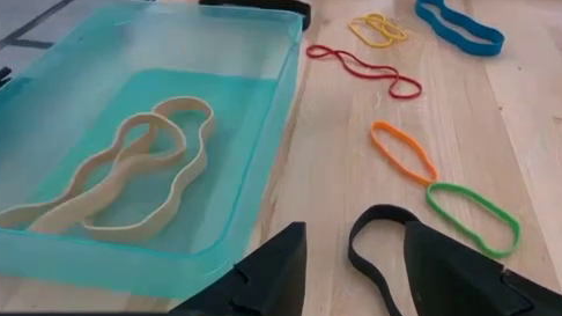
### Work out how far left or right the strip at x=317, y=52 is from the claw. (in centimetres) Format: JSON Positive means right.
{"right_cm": -1.1}

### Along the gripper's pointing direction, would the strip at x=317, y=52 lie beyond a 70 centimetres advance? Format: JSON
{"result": false}

